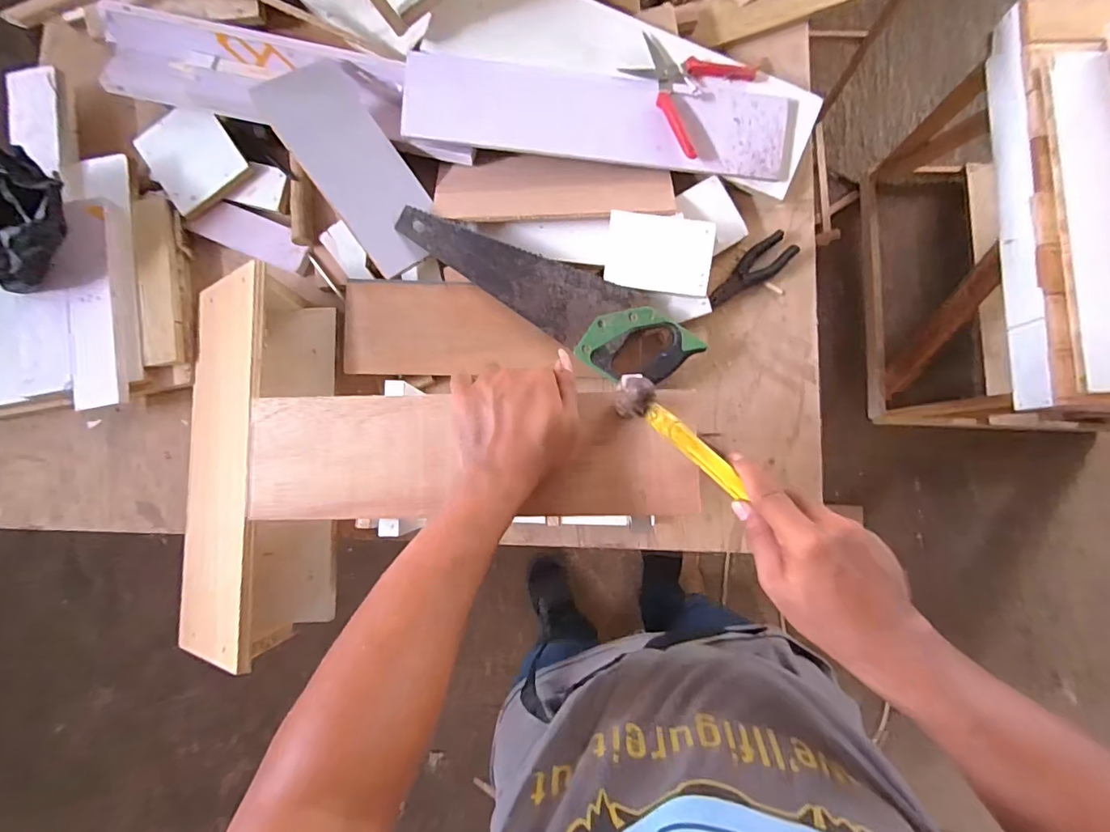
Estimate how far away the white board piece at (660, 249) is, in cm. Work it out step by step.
Edges: (606, 246), (712, 260)
Real size ≈ 14.5 cm
Apparent size = √((712 - 606)² + (260 - 246)²) = 107 px
Focal length ≈ 510 px
Depth = focal length · real size / apparent size = 510 · 14.5 / 107 = 69.1 cm
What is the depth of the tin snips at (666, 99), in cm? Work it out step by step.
Edges: (619, 69), (757, 76)
Real size ≈ 19.3 cm
Apparent size = √((757 - 619)² + (76 - 69)²) = 138 px
Depth = focal length · real size / apparent size = 510 · 19.3 / 138 = 71.3 cm
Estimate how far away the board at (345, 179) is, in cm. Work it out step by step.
Edges: (285, 74), (425, 258)
Real size ≈ 32.0 cm
Apparent size = √((425 - 285)² + (258 - 74)²) = 231 px
Depth = focal length · real size / apparent size = 510 · 32.0 / 231 = 70.6 cm
